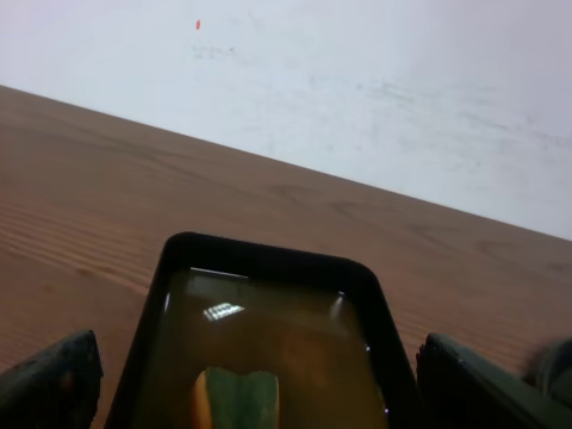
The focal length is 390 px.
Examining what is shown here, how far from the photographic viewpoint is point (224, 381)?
9.19 inches

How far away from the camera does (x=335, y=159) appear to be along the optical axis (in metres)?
0.606

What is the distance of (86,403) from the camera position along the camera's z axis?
3.37 inches

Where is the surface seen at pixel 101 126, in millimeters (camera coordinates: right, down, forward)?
(-277, -131, 562)

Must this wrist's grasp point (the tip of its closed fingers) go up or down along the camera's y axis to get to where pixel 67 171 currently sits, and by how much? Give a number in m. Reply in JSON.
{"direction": "up", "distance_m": 0.085}

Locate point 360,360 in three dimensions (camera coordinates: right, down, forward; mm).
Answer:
(59, 117, 314)

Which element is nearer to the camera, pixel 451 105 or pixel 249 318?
pixel 249 318

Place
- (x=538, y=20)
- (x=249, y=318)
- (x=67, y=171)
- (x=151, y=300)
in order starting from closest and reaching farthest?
(x=151, y=300), (x=249, y=318), (x=67, y=171), (x=538, y=20)

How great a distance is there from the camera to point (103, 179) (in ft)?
1.464

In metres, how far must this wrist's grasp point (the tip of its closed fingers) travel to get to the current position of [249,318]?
0.232

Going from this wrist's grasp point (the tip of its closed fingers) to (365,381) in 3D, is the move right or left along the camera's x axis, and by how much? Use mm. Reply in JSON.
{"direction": "right", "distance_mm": 67}

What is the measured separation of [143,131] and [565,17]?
579mm

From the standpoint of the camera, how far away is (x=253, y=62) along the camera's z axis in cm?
54.8

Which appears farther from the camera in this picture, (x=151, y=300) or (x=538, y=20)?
(x=538, y=20)

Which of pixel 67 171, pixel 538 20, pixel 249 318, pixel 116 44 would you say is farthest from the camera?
pixel 116 44

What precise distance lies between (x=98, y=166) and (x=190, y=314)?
264 millimetres

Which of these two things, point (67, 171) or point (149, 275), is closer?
point (149, 275)

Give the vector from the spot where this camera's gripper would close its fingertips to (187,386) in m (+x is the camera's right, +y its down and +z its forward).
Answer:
(-0.059, 0.082, 0.160)

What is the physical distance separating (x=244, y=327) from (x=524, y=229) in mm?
519

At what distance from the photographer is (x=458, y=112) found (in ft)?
1.829

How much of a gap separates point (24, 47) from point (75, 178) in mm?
299

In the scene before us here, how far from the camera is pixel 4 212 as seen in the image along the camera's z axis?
1.156ft

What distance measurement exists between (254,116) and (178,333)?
0.382 m

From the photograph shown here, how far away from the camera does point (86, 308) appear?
0.289 meters

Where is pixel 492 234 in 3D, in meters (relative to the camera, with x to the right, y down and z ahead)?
(0.301, 0.029, 0.585)

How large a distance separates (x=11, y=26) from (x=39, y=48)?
50 millimetres

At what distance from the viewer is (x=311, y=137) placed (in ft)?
1.945
